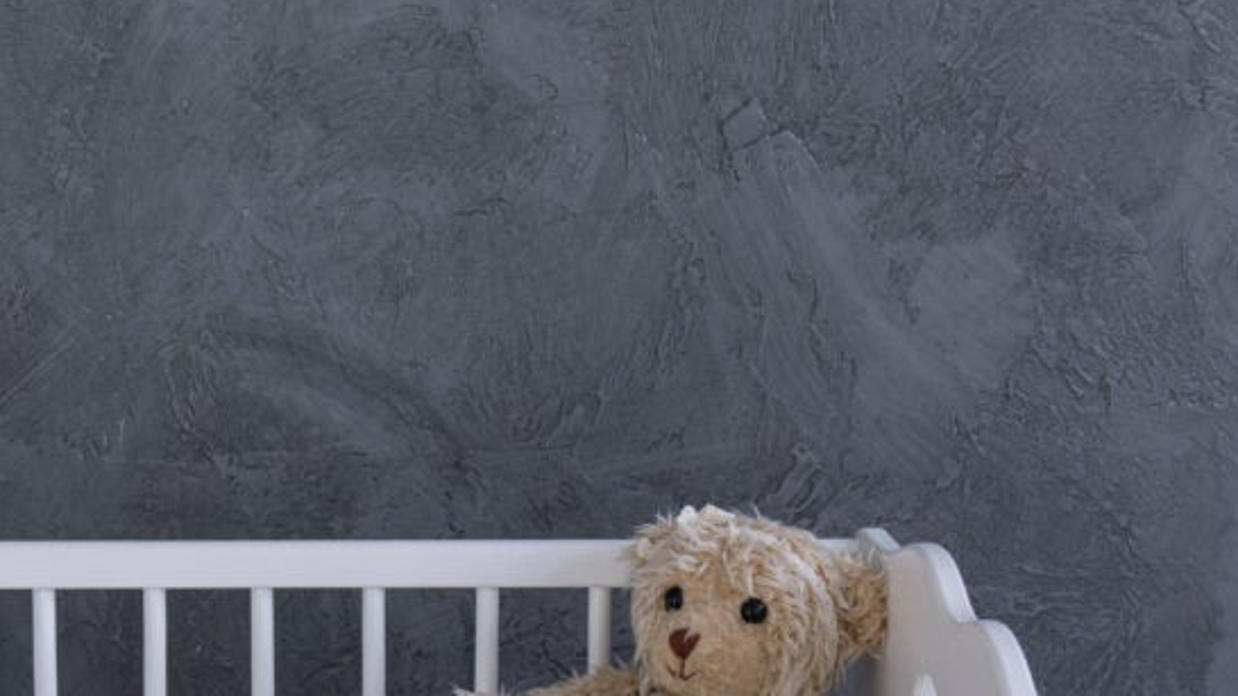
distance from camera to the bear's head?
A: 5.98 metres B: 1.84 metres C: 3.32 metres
B: 1.84 metres
